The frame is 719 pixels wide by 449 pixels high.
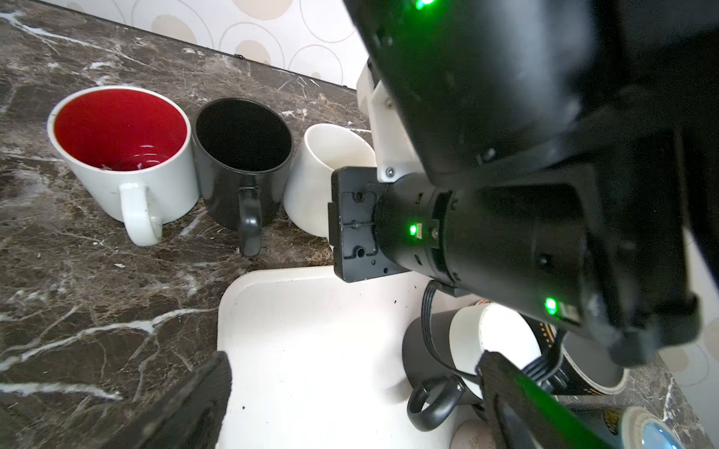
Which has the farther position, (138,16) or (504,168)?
(138,16)

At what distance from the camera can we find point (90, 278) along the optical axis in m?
0.207

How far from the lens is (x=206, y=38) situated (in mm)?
401

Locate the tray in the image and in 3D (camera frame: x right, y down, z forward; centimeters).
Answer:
(311, 330), at (-4.5, 9.9, 25.2)

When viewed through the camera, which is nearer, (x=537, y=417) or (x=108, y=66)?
(x=537, y=417)

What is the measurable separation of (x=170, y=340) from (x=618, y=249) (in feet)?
0.911

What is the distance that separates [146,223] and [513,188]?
0.777ft

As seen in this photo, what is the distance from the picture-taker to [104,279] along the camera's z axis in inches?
8.29

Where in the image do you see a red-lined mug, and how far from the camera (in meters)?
(121, 155), 0.236 meters

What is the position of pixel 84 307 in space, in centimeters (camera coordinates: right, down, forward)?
(-21.5, 6.0, 19.8)

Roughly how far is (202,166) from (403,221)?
17.0 centimetres

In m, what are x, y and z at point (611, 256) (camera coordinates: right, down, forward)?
(0.064, 0.007, 0.063)

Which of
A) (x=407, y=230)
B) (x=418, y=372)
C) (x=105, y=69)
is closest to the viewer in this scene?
(x=407, y=230)

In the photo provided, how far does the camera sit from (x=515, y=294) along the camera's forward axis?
0.084 m

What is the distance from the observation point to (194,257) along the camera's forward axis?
24.5 cm

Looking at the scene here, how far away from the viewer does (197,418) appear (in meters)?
0.075

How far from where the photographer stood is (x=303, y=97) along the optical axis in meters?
0.416

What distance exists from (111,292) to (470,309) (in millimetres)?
312

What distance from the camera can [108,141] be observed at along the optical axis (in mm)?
221
